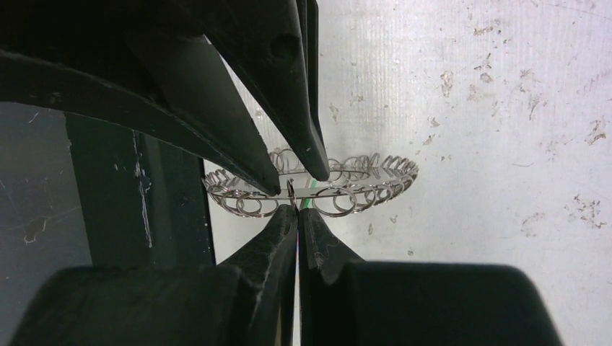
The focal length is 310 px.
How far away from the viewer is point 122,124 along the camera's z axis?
91mm

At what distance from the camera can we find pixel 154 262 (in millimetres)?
327

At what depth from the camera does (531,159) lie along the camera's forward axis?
0.898 feet

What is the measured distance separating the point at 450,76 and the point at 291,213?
215mm

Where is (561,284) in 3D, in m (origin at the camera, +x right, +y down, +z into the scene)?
(0.242, 0.106, 0.291)

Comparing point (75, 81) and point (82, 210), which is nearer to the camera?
point (75, 81)

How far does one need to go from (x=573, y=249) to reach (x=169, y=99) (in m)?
0.358

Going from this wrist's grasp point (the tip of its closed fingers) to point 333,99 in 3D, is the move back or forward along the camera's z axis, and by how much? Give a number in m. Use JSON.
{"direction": "forward", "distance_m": 0.131}

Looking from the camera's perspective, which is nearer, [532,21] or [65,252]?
[532,21]

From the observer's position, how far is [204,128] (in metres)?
0.101

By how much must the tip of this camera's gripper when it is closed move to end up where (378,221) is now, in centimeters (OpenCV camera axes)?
(7.4, 2.8, 14.8)

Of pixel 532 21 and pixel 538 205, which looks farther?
pixel 538 205

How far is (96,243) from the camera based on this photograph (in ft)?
1.079

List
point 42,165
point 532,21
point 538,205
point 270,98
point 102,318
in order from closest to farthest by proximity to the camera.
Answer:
1. point 102,318
2. point 270,98
3. point 532,21
4. point 538,205
5. point 42,165

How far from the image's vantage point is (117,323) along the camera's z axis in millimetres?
30

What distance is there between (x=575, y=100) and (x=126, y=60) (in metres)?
0.332

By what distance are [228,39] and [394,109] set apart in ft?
0.752

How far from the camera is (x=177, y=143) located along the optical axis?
0.343 feet

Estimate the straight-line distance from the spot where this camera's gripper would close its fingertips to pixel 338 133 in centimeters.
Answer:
15.0

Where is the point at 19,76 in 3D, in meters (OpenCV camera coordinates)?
(-0.057, -0.019, 0.062)

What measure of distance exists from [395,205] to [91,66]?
267 millimetres

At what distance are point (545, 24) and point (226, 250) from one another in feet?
1.138

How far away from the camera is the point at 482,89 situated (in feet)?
0.876

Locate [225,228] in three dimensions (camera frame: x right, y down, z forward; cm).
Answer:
(-7.8, 5.6, 31.4)

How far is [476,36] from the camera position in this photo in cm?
26.0

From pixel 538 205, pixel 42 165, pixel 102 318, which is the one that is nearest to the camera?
pixel 102 318

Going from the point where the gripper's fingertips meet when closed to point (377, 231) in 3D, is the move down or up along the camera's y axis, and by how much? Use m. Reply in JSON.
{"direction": "down", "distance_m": 0.038}
